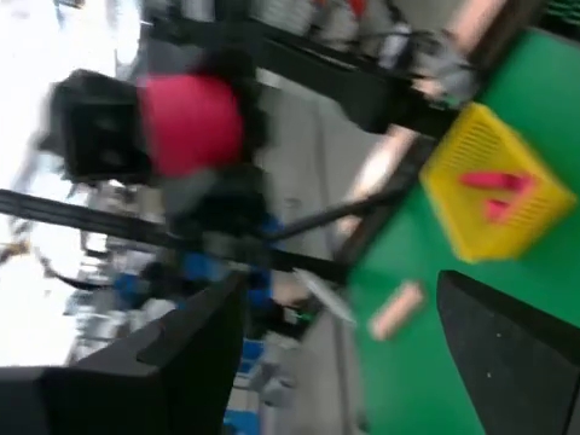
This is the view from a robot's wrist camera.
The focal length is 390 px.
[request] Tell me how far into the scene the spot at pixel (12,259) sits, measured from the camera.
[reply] about 115.1 inches
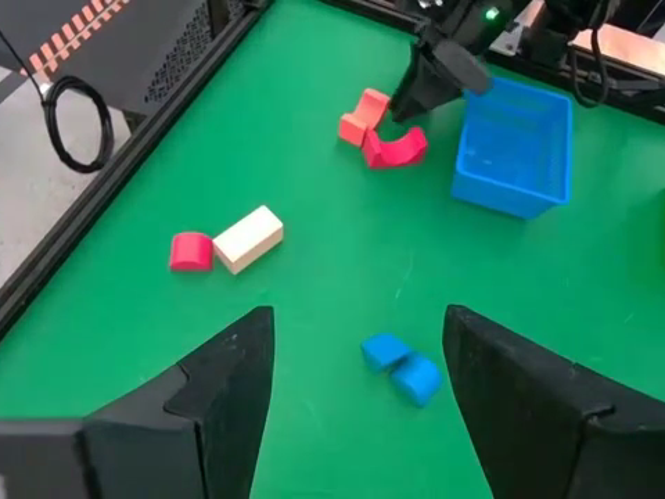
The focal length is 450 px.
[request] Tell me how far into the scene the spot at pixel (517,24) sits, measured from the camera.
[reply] about 23.0 inches
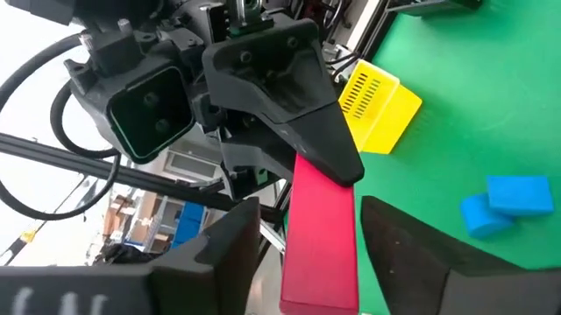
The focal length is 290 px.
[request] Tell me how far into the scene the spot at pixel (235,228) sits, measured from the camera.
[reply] about 3.0 inches
